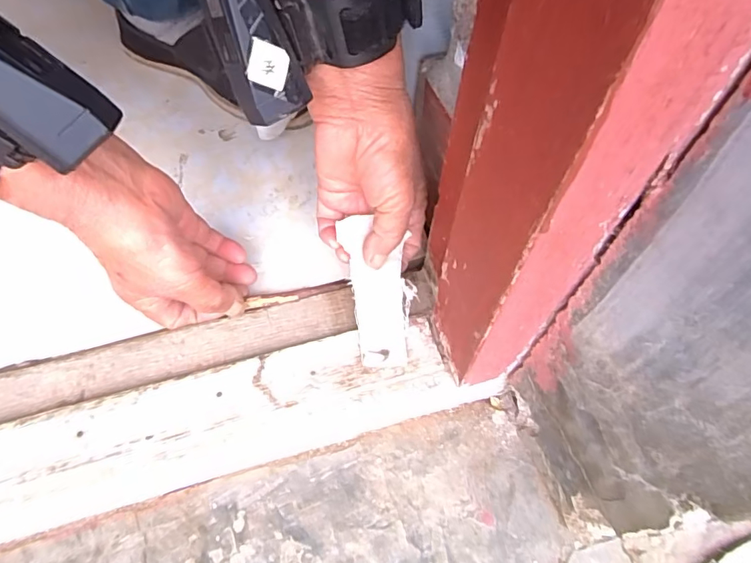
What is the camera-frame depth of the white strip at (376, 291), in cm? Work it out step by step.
Opposite edges: (371, 214), (371, 368)
True size across the line of sight ≈ 10.0 cm
Apparent size = 368 - 214 = 154 px
Focal length ≈ 480 px
Distance = focal length * true size / apparent size = 480 * 10.0 / 154 = 31.2 cm
